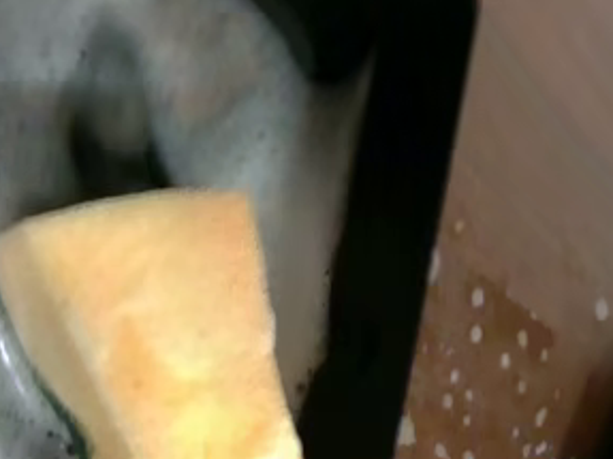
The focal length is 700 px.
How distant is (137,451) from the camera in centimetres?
13.9

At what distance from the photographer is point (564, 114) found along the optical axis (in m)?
0.377

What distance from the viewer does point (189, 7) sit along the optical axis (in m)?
0.203

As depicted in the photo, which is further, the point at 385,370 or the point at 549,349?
the point at 549,349

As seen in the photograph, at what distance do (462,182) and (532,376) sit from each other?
0.329 feet

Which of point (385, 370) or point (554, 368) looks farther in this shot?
point (554, 368)

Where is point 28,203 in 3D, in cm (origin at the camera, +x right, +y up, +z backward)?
(-6.4, 0.6, -16.4)

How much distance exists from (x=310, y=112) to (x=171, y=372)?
11.4 cm

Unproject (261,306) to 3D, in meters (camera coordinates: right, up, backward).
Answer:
(-0.010, -0.018, -0.165)

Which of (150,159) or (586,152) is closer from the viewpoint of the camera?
(150,159)

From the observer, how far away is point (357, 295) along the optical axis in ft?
0.714

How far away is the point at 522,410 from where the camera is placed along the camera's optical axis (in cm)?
30.7

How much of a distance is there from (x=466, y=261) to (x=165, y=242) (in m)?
0.173

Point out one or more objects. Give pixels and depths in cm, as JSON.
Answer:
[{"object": "yellow sponge", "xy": [165, 387], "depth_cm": 14.5}]

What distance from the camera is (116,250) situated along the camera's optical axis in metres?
0.142

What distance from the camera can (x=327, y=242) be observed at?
8.98 inches

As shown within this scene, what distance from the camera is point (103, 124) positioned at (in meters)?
0.180

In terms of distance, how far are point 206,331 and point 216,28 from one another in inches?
3.91
